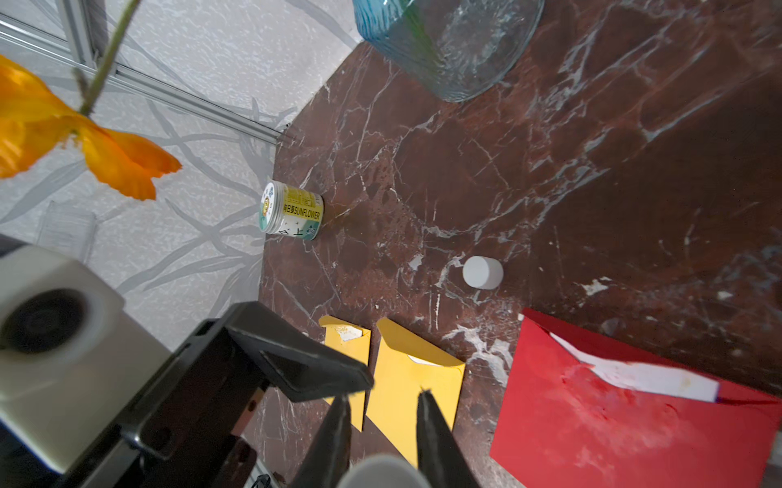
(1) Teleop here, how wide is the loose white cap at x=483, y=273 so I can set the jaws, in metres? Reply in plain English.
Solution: The real width of the loose white cap at x=483, y=273 is roughly 0.031 metres.
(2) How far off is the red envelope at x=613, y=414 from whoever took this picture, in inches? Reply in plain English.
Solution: Seen from the camera, the red envelope at x=613, y=414 lies at a depth of 6.2 inches.
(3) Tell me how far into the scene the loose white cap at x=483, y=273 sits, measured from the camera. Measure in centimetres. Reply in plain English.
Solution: The loose white cap at x=483, y=273 appears at a camera distance of 21.3 centimetres.
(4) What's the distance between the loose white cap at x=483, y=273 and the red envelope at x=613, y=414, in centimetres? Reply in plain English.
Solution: The loose white cap at x=483, y=273 and the red envelope at x=613, y=414 sit about 10.5 centimetres from each other.
